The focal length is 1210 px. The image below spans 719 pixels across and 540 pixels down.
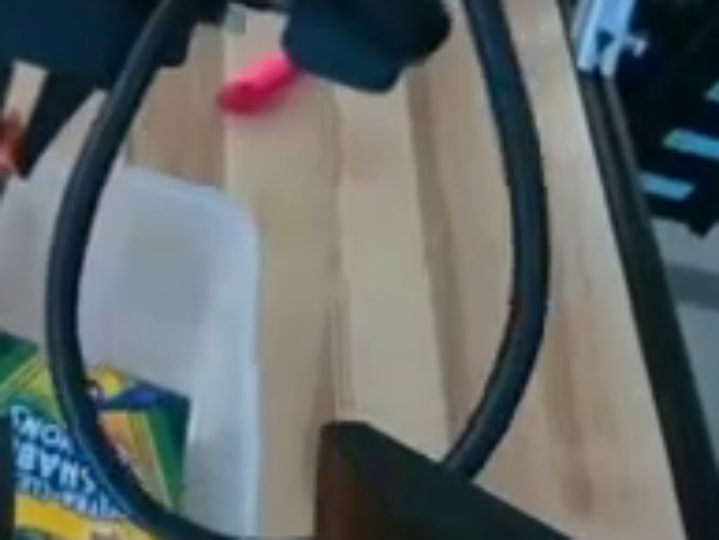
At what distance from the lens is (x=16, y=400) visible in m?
0.361

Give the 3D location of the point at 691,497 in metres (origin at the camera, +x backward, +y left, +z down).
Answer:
(-0.506, -0.123, 0.088)

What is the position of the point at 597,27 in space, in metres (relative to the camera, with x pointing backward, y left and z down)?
(-0.652, -0.115, -0.122)

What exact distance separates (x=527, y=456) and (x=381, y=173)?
0.453ft

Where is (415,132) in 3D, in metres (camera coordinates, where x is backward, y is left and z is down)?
(-0.569, -0.022, -0.063)

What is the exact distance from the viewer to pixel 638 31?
2.549ft

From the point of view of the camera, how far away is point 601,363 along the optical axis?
1.737 feet

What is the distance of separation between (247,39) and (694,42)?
1.069ft

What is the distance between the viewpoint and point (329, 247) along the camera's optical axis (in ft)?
1.652

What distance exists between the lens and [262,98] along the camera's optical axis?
536 millimetres

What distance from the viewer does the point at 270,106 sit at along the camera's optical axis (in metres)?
0.540

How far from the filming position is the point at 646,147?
2.758ft

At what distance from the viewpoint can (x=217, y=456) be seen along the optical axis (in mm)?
389

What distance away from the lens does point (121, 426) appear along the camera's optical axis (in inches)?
14.80

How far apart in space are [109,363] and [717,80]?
0.502 meters
